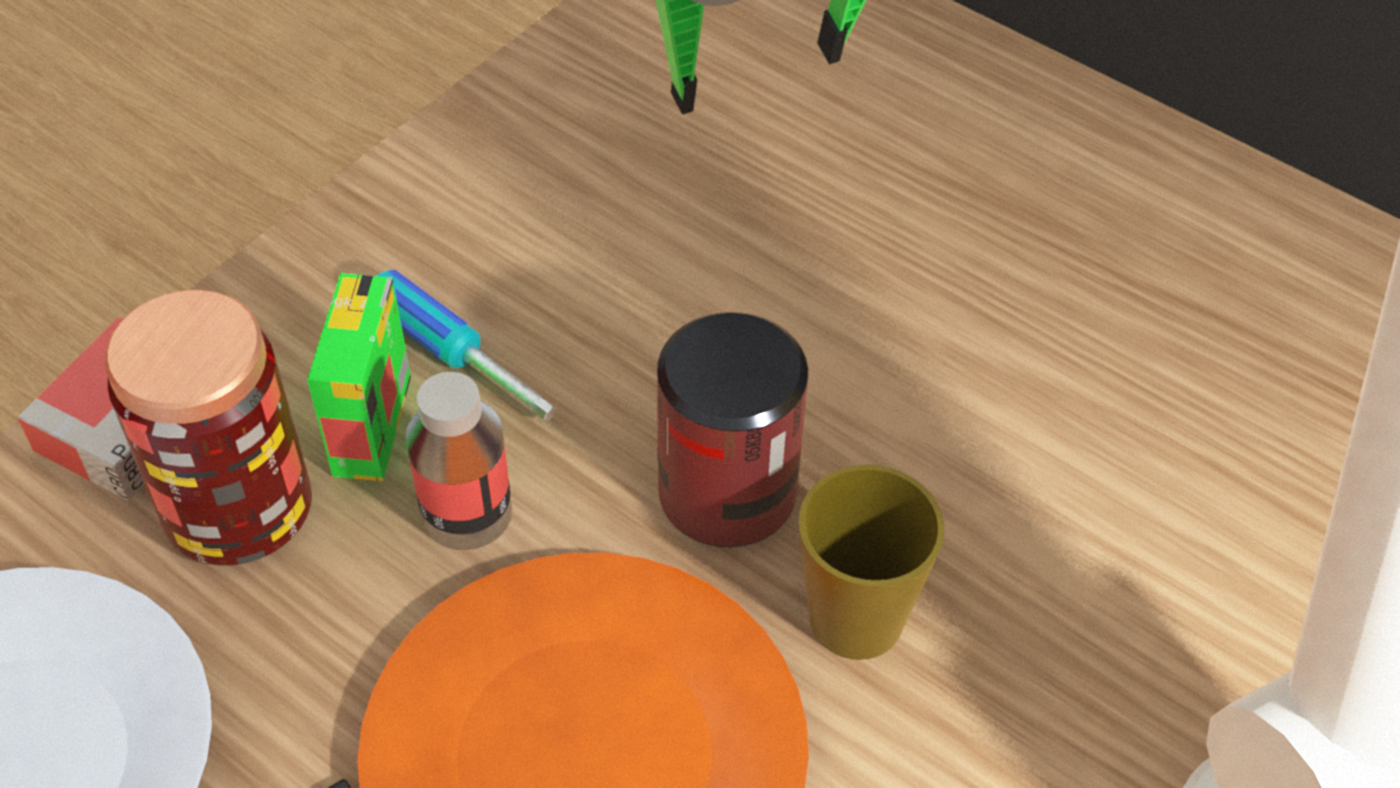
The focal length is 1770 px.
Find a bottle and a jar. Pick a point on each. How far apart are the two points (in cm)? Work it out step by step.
Bottle: at (458, 464), depth ~ 86.6 cm
Jar: at (209, 426), depth ~ 82.2 cm
Gap in the image plane ~ 11.2 cm
Depth gap = 86.6 - 82.2 = 4.4 cm
Distance = sqrt(gap in the image plane**2 + depth gap**2) = sqrt(11.2**2 + 4.4**2) = 12.0 cm
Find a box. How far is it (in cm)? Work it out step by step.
Pixel: (360, 377)
Edge pixels: (332, 476), (385, 277)
Size in the image = sqrt((385 - 332)**2 + (476 - 277)**2) = 206 px
Real size ~ 11.2 cm
Distance = focal length * real size / size in the image = 1770 * 11.2 / 206 = 96.2 cm
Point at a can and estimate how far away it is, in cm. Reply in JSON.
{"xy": [730, 427], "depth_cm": 84.0}
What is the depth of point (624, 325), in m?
1.02
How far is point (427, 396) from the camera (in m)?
0.86
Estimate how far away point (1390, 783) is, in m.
0.68
